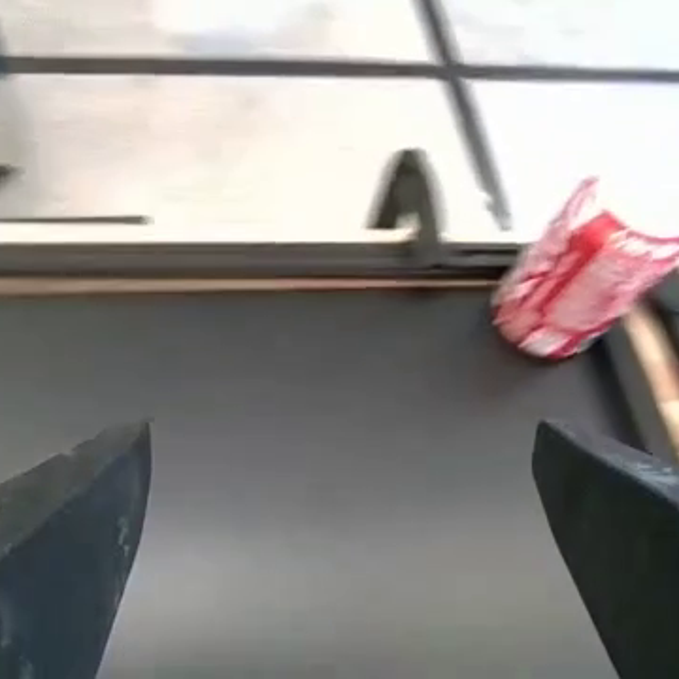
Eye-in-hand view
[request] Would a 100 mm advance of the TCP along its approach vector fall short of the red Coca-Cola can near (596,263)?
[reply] yep
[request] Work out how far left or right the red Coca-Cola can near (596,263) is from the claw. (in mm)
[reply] 159 right
